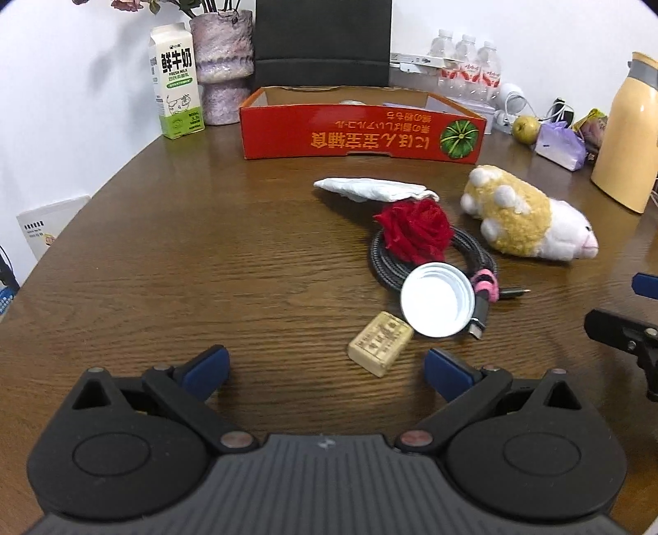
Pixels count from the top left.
Going straight from the red box near (362, 133) to the white bottle cap near (438, 301) covers twenty-seven centimetres.
The red box near (362, 133) sits thirty-five centimetres from the camera.
Measured from the camera, the white bottle cap near (438, 301) is sixteen centimetres away.
Relative to the camera, the white cloth near (370, 190) sits at a depth of twenty-one centimetres.
Of the two, pixel (341, 221) and pixel (79, 329), the farther is pixel (341, 221).
Pixel (69, 337) appears at a camera distance of sixteen centimetres.
The range from the camera to the small tan block near (381, 344) is fifteen centimetres.
Of pixel (567, 294) and pixel (434, 104), the shallower in depth is pixel (567, 294).
